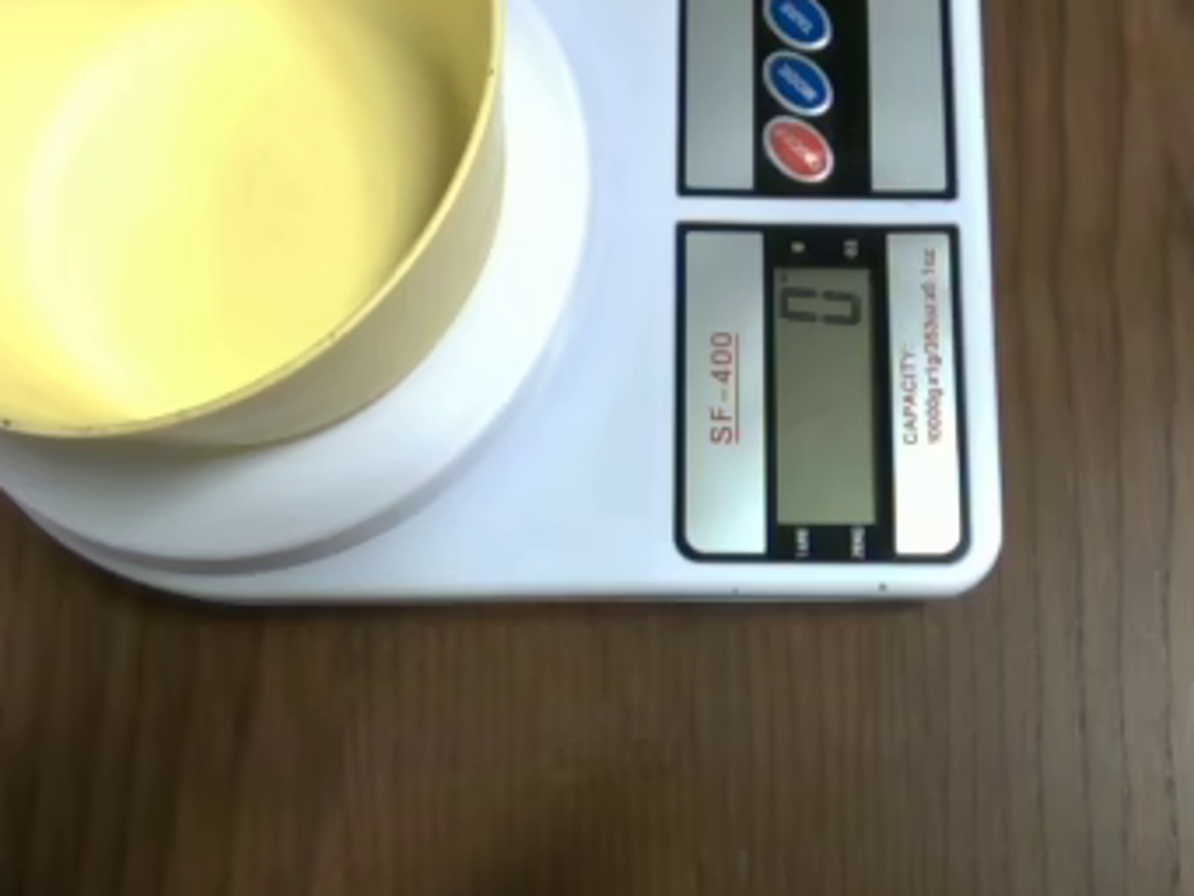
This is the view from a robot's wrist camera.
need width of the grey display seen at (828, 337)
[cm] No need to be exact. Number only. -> 2
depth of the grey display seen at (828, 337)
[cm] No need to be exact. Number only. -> 22
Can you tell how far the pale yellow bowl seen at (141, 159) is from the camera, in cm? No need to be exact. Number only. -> 22
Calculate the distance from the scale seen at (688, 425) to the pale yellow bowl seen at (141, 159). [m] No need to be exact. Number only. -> 0.12
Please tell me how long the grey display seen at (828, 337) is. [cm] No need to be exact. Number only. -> 5
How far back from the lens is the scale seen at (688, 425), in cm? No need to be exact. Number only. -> 22
